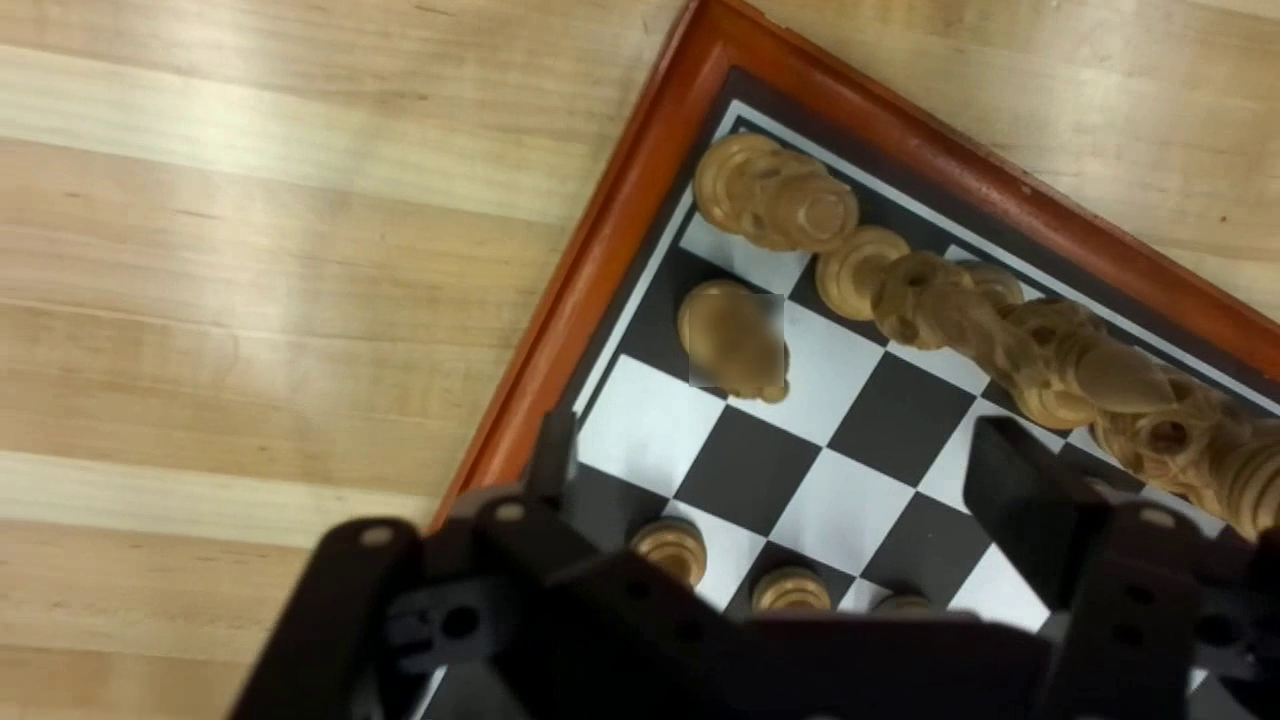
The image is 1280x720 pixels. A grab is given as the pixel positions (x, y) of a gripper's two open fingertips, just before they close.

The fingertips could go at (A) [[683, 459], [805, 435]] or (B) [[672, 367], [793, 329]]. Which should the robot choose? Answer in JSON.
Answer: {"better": "B", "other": "misses"}

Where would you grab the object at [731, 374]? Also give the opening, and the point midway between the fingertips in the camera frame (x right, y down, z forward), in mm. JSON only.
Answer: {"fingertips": [[663, 366], [801, 323]], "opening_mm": 43, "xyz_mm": [27, -5, 218]}

